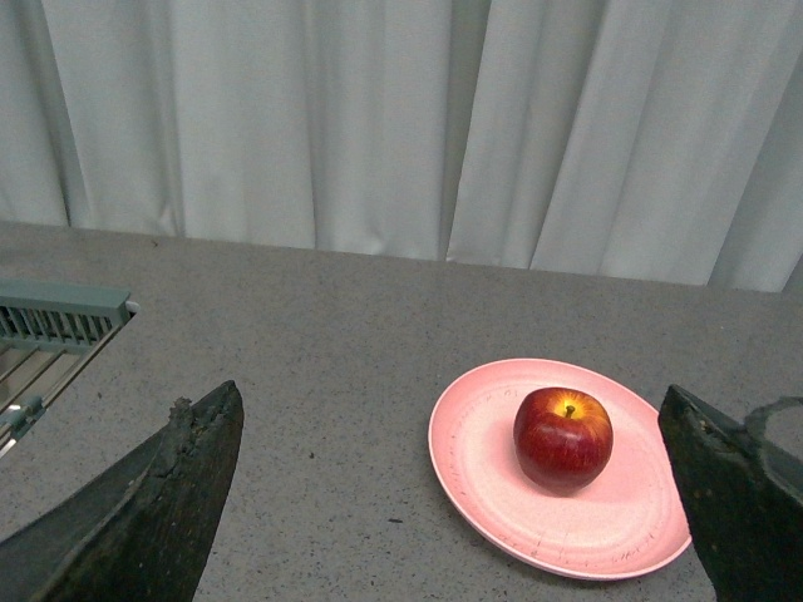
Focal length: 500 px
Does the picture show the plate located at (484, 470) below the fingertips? Yes.
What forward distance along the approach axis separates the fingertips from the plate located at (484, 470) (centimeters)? 22.6 centimeters forward.
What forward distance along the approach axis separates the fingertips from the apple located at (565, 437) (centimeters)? 20.2 centimeters forward.
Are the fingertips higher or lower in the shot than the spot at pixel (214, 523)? In the shot, the fingertips appear higher than the spot at pixel (214, 523).
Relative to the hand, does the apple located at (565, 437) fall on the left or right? I'm going with right.
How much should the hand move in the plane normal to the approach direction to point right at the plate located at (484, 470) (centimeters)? Go 6.3 centimeters right and 27.2 centimeters down.
